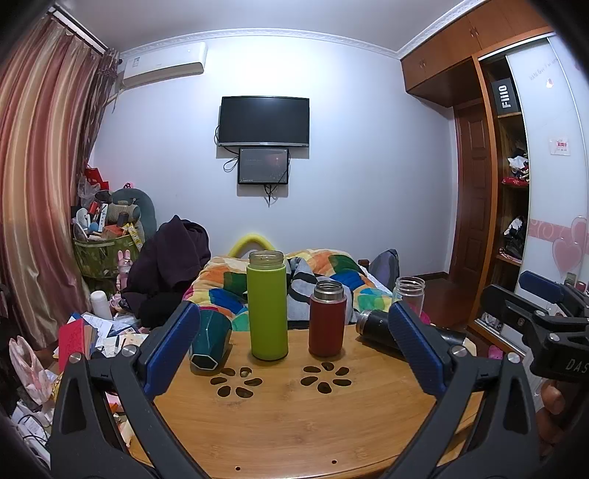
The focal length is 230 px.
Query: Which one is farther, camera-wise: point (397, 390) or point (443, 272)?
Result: point (443, 272)
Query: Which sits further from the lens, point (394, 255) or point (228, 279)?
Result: point (394, 255)
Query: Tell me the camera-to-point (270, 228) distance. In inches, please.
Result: 75.1
